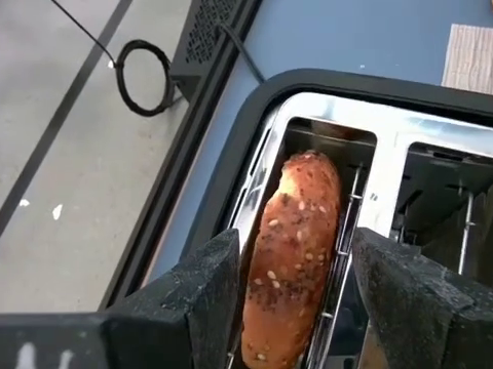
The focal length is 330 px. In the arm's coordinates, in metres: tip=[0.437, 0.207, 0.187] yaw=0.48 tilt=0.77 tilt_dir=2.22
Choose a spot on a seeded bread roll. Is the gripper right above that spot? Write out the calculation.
Seeded bread roll: pixel (291, 251)
Going straight down, the gripper lands at: (303, 245)
Offset right in the image ≈ -0.003 m
Offset up in the image ≈ -0.004 m
Image right, in the arm's axes = (cos(yaw), sin(yaw)) = (cos(0.48), sin(0.48)) = (0.887, 0.462)
Image up, in the arm's axes = (-sin(yaw), cos(yaw)) = (-0.462, 0.887)
Move = offset right × image right + offset up × image up = -0.003 × (0.887, 0.462) + (-0.004) × (-0.462, 0.887) = (-0.001, -0.005) m
Goal = tip + move = (0.437, 0.207) + (-0.001, -0.005) = (0.436, 0.202) m
Length of the move = √((-0.001)² + (-0.005)²) = 0.005 m
Lined up (within 0.02 m)? 0.005 < 0.02, so yes
